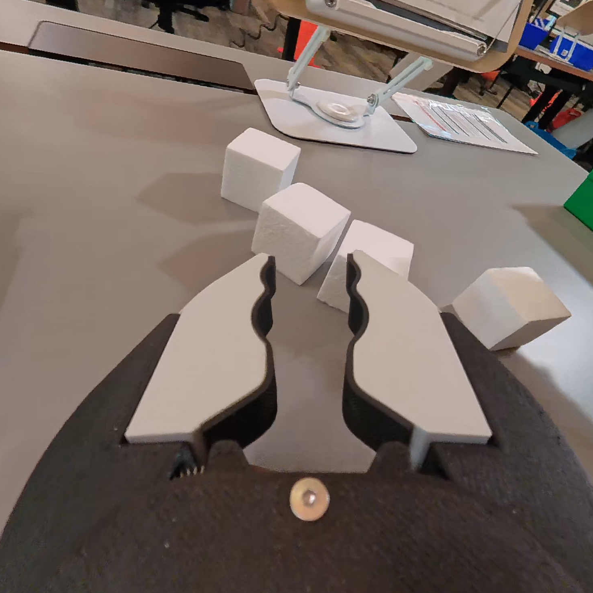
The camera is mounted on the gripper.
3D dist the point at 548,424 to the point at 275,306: 181 millimeters
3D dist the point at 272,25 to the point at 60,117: 4083 millimeters
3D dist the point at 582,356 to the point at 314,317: 248 millimeters
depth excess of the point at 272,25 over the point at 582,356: 3047 millimeters
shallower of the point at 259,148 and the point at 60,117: The point at 259,148
